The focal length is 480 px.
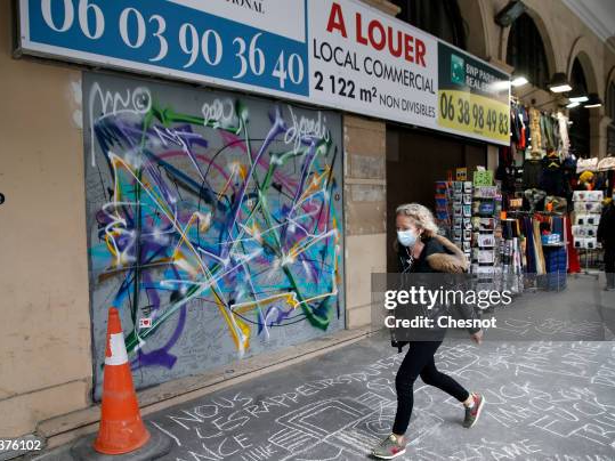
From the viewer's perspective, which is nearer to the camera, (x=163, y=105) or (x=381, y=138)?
(x=163, y=105)

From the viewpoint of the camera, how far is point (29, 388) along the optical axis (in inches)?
133

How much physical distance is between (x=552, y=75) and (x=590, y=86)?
456 cm

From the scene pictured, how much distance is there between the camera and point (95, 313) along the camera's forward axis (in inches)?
147

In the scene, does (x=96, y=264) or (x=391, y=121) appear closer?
(x=96, y=264)

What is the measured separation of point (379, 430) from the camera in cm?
352

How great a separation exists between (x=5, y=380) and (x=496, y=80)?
8507 mm

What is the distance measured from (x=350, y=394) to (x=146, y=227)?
226 centimetres

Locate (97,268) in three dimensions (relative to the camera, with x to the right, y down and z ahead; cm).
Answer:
(-163, 30, 373)

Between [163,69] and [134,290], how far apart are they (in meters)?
1.82

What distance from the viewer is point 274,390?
4231 mm

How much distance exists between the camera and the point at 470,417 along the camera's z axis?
138 inches

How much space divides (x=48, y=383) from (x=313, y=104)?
3.57 metres

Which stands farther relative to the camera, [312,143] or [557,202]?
[557,202]

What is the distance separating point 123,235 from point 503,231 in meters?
6.11

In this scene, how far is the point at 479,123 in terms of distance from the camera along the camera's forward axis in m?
8.12

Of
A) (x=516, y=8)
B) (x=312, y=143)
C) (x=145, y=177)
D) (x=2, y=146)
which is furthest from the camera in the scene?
(x=516, y=8)

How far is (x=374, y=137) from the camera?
619cm

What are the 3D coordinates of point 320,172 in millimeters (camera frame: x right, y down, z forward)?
(143, -657, 5480)

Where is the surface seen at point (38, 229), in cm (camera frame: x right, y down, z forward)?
(-191, 0, 340)

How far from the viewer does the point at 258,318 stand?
4.87 m

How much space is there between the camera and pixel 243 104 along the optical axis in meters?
4.69

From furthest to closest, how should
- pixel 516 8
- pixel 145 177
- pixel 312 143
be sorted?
1. pixel 516 8
2. pixel 312 143
3. pixel 145 177
